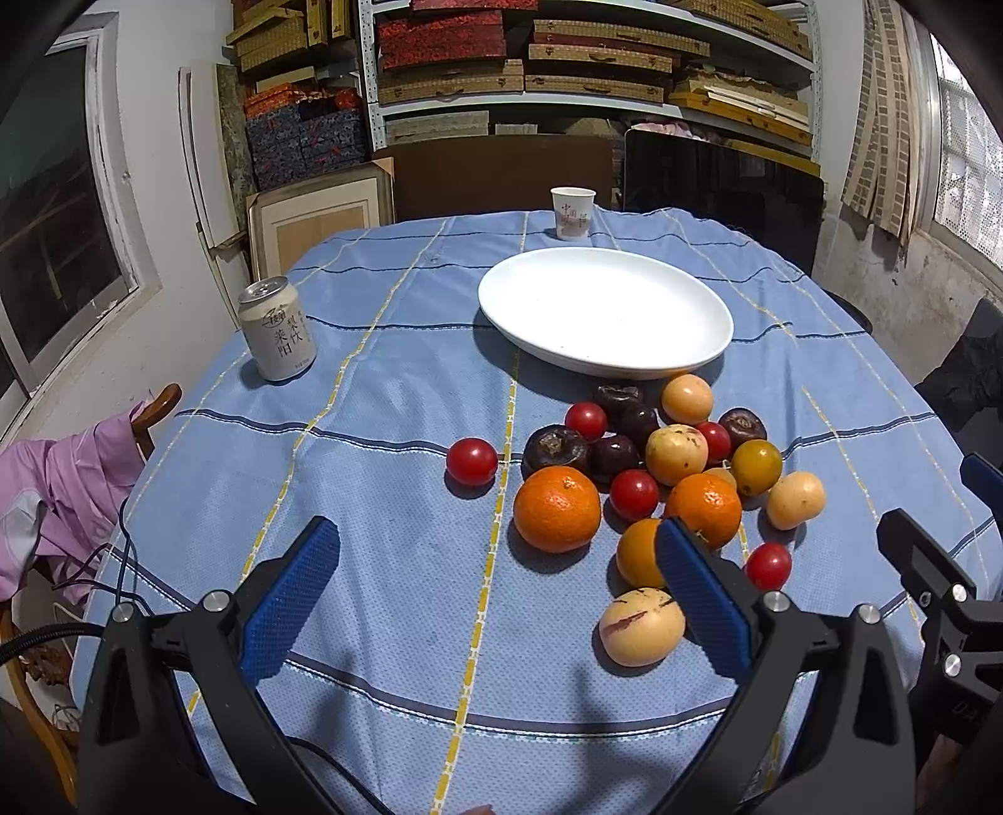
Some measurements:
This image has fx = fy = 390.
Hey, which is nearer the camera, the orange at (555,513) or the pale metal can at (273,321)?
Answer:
The closer one is the orange.
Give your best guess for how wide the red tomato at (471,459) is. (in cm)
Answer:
Somewhere near 3.1 cm.
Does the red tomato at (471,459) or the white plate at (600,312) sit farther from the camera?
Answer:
The white plate sits farther back.
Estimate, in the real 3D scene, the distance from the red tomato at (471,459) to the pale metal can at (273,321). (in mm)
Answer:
222 mm or so.
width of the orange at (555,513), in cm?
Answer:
4.5 cm, roughly.
